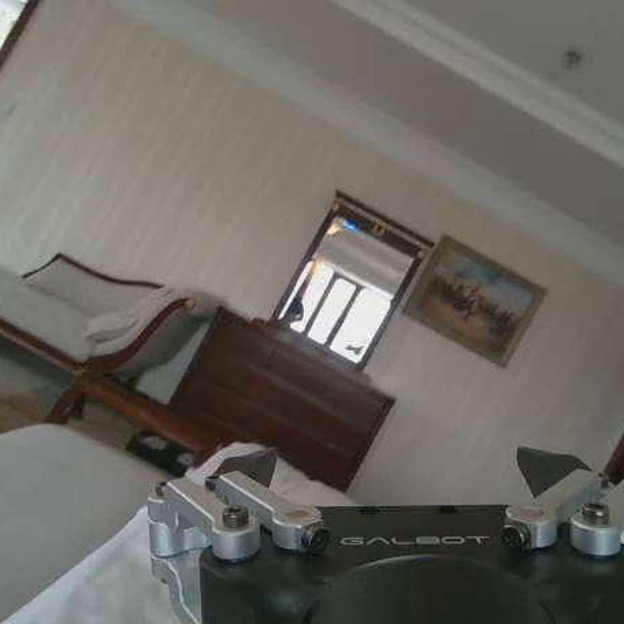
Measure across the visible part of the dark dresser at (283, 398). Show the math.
Actual size ≈ 111.3 cm
Edge pixels: (197, 353), (370, 444)
Size in the image = sqrt((370 - 197)^2 + (444 - 353)^2) = 195 px
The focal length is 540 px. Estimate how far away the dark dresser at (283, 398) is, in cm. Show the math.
Distance = focal length * actual size / size in the image = 540 * 111.3 / 195 = 308.2 cm
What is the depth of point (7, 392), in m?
2.599
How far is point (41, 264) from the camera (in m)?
3.426
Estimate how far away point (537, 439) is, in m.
3.603
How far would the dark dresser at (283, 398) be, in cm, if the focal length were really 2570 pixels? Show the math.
Distance = focal length * actual size / size in the image = 2570 * 111.3 / 195 = 1466.9 cm
